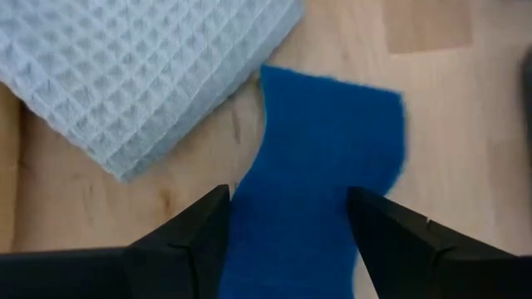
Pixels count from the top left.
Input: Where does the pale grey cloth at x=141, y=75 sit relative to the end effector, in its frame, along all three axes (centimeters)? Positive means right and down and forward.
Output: (-5.2, -4.8, -0.3)
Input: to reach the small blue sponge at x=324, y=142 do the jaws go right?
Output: Yes
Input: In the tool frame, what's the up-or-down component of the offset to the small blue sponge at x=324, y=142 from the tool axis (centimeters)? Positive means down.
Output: -1.8
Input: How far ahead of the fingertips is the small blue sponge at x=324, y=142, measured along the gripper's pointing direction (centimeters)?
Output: 1.5
